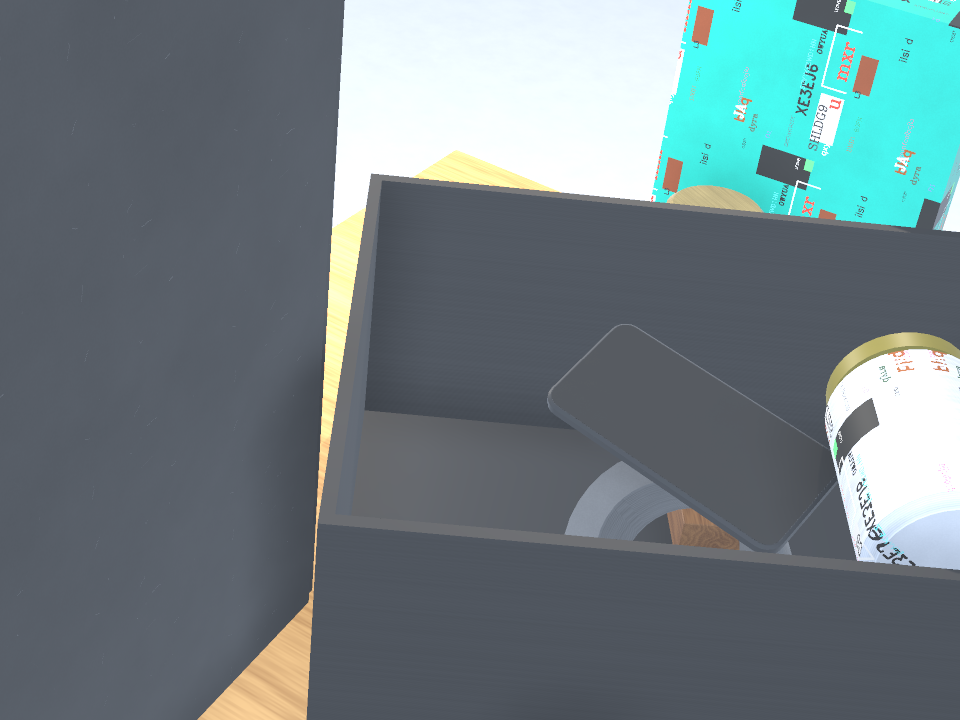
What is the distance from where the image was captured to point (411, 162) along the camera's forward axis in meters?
3.182

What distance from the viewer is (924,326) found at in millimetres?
934

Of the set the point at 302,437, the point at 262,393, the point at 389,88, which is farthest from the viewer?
the point at 389,88

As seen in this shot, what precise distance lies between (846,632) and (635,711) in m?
0.104

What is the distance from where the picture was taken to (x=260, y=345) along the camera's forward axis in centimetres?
68.5

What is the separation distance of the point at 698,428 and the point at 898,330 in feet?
0.662

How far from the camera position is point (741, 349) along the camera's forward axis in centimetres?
94.6

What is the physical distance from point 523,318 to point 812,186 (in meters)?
0.221

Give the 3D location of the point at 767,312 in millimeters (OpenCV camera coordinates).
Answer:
(173, -29, 930)

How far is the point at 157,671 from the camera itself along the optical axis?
0.711 meters

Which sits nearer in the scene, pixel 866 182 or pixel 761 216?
pixel 761 216

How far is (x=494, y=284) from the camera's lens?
922 mm

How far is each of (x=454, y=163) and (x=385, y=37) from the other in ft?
8.157

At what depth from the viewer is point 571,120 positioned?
3.412 metres

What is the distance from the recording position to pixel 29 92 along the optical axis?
19.16 inches

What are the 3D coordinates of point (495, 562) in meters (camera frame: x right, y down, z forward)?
(0.007, 0.086, 0.655)

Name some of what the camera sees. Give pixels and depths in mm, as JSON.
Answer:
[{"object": "jar", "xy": [899, 448], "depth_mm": 702}]

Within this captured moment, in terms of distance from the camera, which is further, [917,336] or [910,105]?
[910,105]
